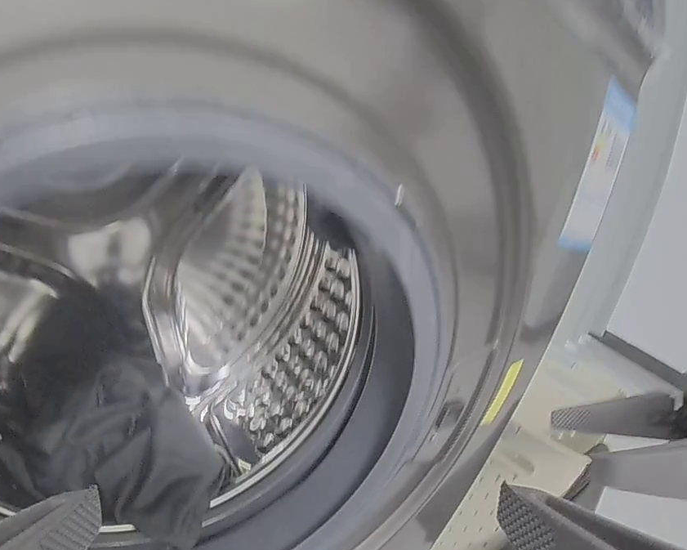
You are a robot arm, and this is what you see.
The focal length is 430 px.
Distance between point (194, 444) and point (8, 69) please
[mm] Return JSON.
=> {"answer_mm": 317}
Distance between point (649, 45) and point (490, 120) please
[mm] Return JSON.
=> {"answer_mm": 168}
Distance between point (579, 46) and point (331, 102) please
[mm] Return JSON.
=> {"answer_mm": 159}
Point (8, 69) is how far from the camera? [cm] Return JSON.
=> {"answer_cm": 8.9}
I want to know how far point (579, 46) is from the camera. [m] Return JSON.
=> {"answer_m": 0.205}
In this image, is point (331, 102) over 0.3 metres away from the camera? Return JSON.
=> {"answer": false}
